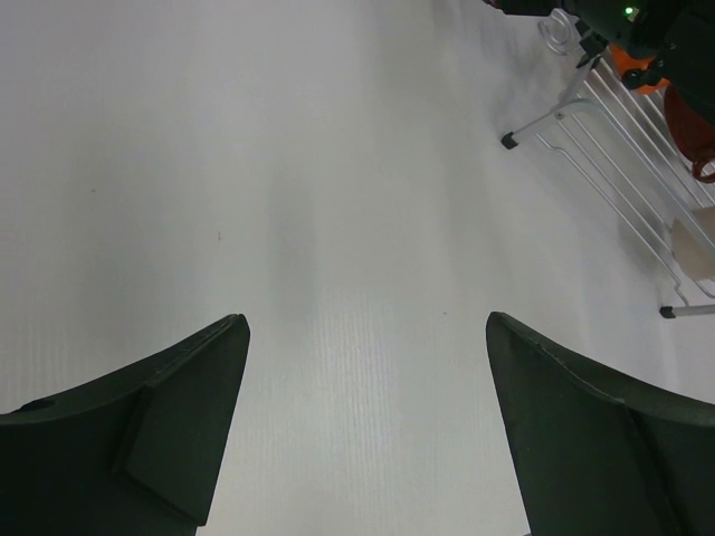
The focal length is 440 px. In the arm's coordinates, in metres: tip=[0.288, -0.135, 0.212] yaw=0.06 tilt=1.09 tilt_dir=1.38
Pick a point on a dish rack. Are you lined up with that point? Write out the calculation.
Dish rack: at (611, 122)
Going straight down, the gripper lands at: (256, 334)
Offset right in the image ≈ 0.274 m
Offset up in the image ≈ 0.179 m
Image right, in the arm's axes = (cos(yaw), sin(yaw)) = (cos(0.06), sin(0.06)) = (0.998, 0.060)
Image up, in the arm's axes = (-sin(yaw), cos(yaw)) = (-0.060, 0.998)
Move = offset right * image right + offset up * image up = 0.274 * (0.998, 0.060) + 0.179 * (-0.060, 0.998) = (0.263, 0.195) m
Target = tip + move = (0.288, -0.135) + (0.263, 0.195) = (0.551, 0.060) m
Length of the move = sqrt(0.263^2 + 0.195^2) = 0.327 m
Lined up (within 0.02 m)? 0.327 >= 0.02, so no
